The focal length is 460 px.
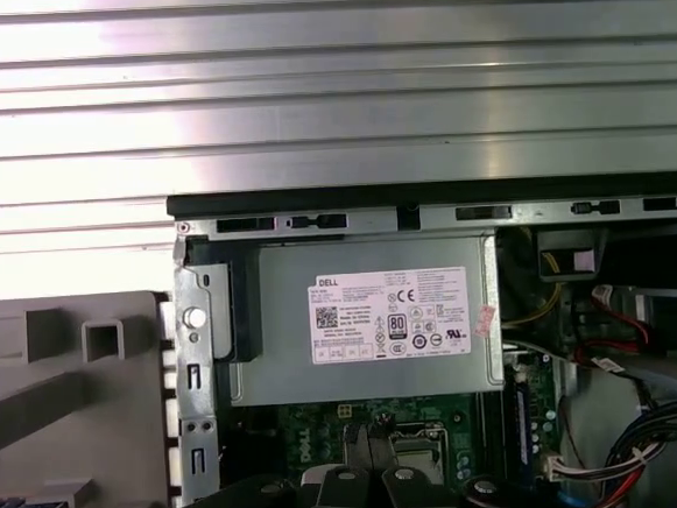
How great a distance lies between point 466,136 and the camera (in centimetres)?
38.9

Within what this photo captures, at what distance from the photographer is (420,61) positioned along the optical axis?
391 millimetres

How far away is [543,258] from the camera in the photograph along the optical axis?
0.758ft

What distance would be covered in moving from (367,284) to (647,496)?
13.44 inches

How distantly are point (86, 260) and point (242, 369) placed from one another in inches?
9.02

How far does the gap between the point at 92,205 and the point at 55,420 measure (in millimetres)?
168

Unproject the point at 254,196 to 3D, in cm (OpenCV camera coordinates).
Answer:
(-3.9, -2.7, 21.4)

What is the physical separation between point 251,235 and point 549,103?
0.306 metres

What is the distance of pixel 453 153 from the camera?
388 mm

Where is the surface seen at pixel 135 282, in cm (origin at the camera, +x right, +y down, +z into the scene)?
(-16.6, 2.3, 37.6)

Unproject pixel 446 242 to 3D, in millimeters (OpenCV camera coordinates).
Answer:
(53, -5, 226)

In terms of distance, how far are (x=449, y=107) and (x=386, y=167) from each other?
0.242 ft

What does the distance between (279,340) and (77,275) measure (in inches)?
9.51

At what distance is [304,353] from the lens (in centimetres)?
22.3

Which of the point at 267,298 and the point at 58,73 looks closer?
the point at 267,298

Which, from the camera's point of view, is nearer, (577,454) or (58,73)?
(577,454)

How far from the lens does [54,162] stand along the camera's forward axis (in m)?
0.380

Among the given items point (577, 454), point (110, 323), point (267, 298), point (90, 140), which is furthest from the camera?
point (90, 140)

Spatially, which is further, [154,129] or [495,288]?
[154,129]

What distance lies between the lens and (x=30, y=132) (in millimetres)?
381

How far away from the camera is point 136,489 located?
362 millimetres

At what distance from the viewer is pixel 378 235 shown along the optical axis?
0.737 ft

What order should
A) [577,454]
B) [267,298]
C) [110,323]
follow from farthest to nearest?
[577,454]
[110,323]
[267,298]
